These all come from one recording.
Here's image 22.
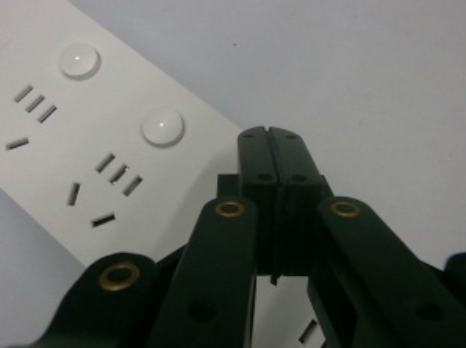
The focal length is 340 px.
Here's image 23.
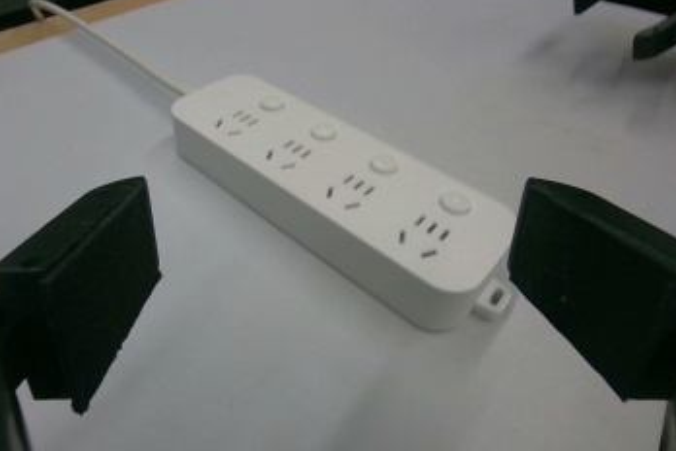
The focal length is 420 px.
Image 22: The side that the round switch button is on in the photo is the left.
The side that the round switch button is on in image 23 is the right.
